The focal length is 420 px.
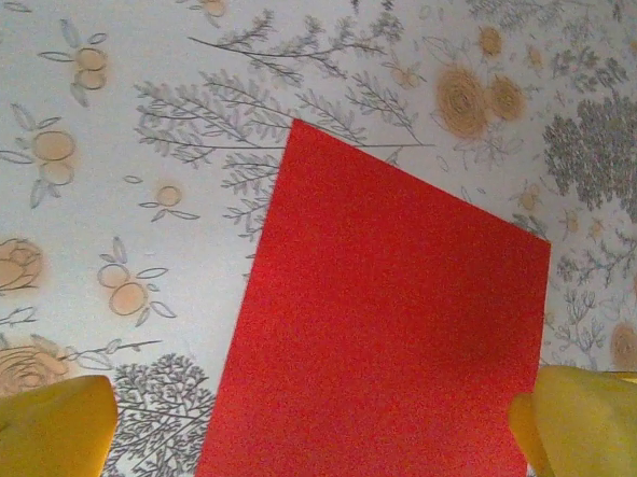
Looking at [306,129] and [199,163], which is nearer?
[199,163]

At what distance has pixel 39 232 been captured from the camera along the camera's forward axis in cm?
14.5

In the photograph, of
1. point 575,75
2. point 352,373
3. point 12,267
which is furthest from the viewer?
point 575,75

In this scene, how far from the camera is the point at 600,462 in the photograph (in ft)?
0.241

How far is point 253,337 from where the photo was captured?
177mm

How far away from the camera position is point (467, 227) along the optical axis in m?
0.243

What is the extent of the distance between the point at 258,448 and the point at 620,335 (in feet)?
0.916

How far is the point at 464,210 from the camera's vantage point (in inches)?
9.56

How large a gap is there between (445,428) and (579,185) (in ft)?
0.658

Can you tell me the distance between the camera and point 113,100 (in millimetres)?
161

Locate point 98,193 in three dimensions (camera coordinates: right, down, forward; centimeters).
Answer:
(-8.2, -1.7, 15.5)

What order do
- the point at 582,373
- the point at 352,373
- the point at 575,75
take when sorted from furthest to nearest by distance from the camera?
the point at 575,75, the point at 352,373, the point at 582,373

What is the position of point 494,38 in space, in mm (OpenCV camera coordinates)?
(115, -131, 273)

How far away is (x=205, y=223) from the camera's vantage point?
17.2 centimetres

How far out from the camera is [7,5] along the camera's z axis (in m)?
0.147

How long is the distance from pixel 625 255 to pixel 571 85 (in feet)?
0.445

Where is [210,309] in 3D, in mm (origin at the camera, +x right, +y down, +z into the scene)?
(-44, 29, 170)

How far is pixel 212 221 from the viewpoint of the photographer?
0.570 ft

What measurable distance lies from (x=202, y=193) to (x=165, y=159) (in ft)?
0.063

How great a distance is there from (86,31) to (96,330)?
4.45 inches

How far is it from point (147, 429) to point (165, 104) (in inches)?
4.97

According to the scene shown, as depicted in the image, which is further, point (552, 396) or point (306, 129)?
point (306, 129)

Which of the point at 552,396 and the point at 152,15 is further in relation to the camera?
the point at 152,15
